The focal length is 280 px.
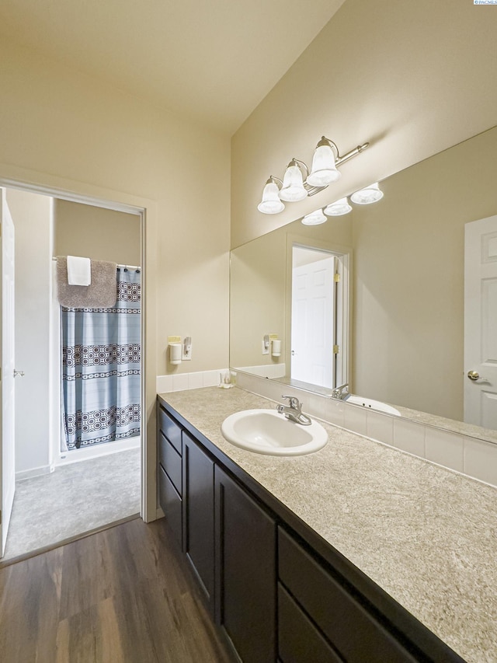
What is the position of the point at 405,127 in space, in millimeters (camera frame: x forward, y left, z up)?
(1057, -588, 764)

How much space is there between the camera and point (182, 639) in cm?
117

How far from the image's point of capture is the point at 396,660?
483mm

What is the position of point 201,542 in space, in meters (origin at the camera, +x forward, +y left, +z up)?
(1.23, 0.21, -0.92)

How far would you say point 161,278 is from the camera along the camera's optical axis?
6.14 ft

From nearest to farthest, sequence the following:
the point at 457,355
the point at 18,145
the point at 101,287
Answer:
the point at 457,355, the point at 18,145, the point at 101,287

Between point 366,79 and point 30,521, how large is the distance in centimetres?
309

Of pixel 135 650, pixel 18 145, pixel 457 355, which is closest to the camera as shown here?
pixel 457 355

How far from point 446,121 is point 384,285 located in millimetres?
563

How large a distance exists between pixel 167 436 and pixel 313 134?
1824 mm

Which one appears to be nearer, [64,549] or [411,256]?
[411,256]

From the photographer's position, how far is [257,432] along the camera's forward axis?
1.44 metres

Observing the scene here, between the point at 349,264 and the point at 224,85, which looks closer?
the point at 349,264

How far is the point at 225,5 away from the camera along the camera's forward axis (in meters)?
1.29

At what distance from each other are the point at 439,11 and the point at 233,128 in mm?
1427

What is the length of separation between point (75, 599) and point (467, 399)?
1.90 m

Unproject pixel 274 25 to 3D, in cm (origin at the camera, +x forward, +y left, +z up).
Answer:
(138, -13, 150)

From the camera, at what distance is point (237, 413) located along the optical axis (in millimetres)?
1437

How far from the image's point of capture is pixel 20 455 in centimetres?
237

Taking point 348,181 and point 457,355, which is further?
point 348,181

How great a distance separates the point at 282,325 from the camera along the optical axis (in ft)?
5.64

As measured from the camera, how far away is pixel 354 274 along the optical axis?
1233 millimetres

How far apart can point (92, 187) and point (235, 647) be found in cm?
225
